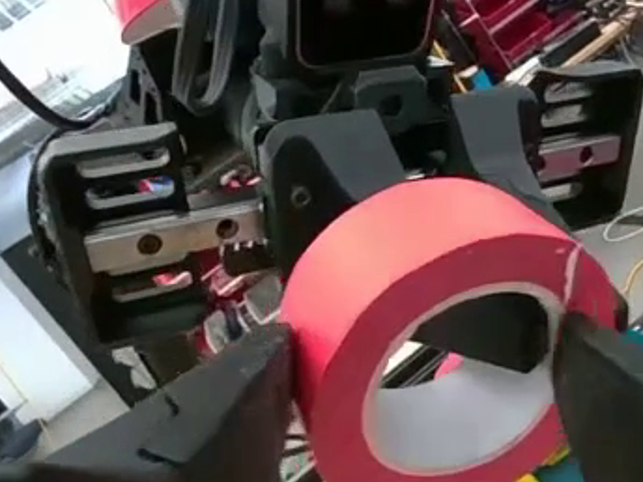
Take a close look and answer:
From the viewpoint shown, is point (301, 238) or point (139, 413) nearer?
point (139, 413)

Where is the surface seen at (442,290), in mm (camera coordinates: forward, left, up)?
(92, -19, -8)

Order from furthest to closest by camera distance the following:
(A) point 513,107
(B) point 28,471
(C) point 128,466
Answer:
(A) point 513,107 > (C) point 128,466 > (B) point 28,471

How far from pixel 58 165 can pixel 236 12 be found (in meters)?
0.085

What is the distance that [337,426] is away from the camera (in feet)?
0.318

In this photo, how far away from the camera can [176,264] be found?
0.525 ft

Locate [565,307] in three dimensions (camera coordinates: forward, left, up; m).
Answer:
(0.100, -0.042, -0.011)

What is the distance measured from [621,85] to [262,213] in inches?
4.44

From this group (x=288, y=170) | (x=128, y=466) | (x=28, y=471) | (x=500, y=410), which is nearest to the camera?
(x=28, y=471)

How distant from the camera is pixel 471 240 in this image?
9.0cm

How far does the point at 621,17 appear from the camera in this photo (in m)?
2.445

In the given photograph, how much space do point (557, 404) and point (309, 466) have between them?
0.617 metres

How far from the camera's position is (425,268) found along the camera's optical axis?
0.295 ft

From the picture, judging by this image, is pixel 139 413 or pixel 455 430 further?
pixel 455 430

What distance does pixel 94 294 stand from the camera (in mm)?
153

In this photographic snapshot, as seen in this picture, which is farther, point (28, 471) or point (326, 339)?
point (326, 339)

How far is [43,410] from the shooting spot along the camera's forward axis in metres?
4.786

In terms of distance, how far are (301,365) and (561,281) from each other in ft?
0.147

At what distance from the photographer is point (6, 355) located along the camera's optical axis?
474.4 centimetres

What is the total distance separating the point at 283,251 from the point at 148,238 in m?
0.036

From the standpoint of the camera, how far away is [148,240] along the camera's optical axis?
156mm

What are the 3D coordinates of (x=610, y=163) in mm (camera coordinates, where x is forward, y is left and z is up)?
(183, -91, 24)

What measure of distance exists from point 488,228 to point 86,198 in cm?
10.0
